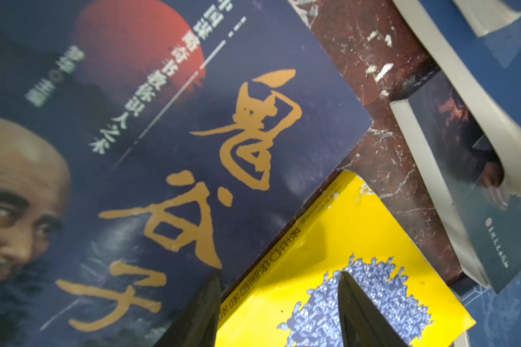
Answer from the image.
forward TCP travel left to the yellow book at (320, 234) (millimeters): 17
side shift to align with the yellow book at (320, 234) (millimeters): right 21
